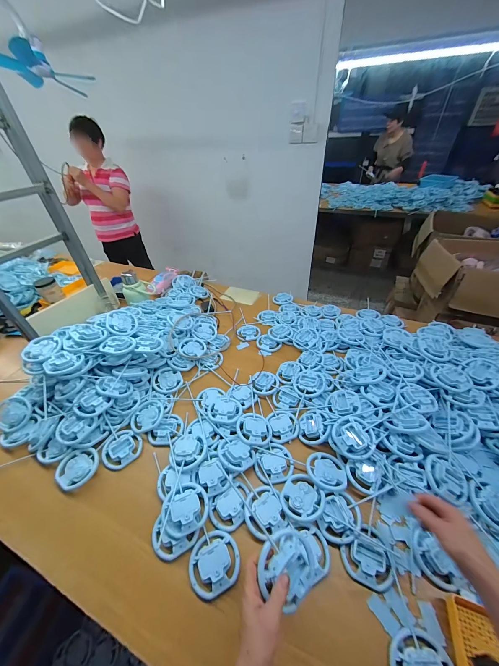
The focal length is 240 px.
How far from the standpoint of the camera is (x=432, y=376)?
76.2 centimetres

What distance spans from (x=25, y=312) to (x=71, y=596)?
4.407 feet

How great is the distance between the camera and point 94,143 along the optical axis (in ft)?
5.982

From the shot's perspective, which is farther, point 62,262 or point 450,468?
point 62,262

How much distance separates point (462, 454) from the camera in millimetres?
656

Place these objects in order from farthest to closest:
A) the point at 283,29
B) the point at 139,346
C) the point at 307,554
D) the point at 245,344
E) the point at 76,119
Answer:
the point at 76,119
the point at 283,29
the point at 245,344
the point at 139,346
the point at 307,554

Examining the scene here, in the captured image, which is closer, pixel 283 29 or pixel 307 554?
pixel 307 554

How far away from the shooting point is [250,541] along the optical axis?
546 mm

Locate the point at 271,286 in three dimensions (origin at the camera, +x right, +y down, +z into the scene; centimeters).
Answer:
(24.9, -51.9, 268.8)

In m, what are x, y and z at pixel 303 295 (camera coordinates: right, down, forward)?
(0.551, -0.384, 2.477)

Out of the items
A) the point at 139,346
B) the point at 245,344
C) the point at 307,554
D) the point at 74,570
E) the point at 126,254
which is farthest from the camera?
the point at 126,254

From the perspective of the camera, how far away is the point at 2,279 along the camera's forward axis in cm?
140.0

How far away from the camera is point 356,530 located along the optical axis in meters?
0.532

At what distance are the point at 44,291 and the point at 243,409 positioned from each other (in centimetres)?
108.9

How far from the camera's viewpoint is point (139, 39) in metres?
1.635

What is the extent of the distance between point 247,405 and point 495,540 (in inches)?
25.60

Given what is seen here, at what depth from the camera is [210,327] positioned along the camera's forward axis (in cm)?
108.5

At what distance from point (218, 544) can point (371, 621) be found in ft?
1.049

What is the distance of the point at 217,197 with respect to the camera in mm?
2391

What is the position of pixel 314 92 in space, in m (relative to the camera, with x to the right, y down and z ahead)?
(0.409, -1.509, 1.520)

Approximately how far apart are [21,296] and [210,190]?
1.793 m

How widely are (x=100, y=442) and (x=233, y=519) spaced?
0.445 m

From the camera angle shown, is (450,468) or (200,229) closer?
(450,468)
